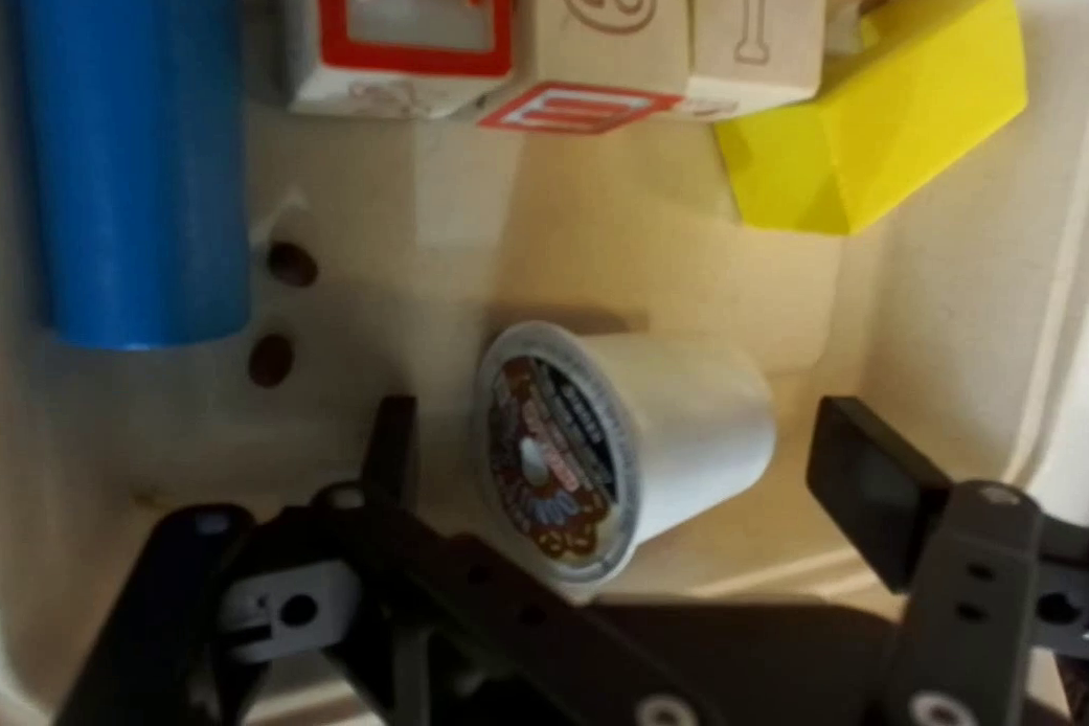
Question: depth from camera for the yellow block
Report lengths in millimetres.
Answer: 154 millimeters.

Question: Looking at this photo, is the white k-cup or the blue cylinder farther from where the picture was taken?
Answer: The white k-cup.

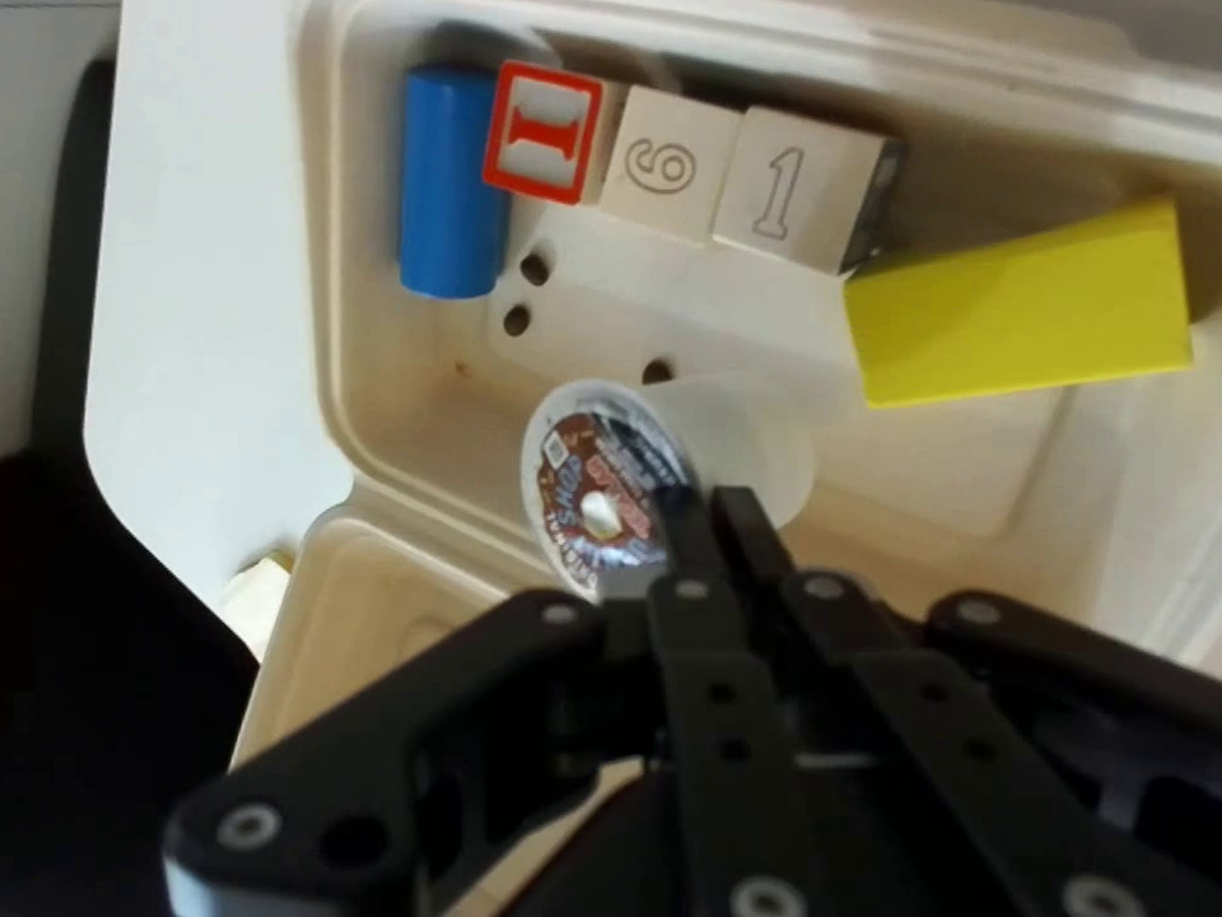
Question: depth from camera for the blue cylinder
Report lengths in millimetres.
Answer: 262 millimeters.

